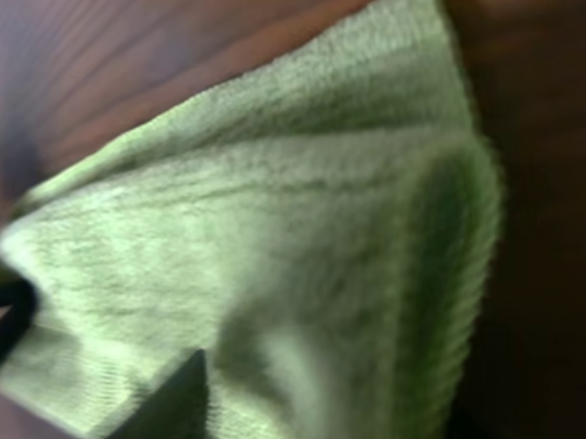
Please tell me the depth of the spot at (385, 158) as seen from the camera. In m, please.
About 0.076 m.
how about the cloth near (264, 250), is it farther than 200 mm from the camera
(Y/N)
N.
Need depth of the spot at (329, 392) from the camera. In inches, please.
About 3.5 in.
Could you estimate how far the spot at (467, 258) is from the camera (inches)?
About 2.9 in.
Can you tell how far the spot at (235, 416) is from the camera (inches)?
About 4.5 in.
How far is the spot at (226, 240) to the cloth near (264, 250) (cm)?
About 1.4 cm.
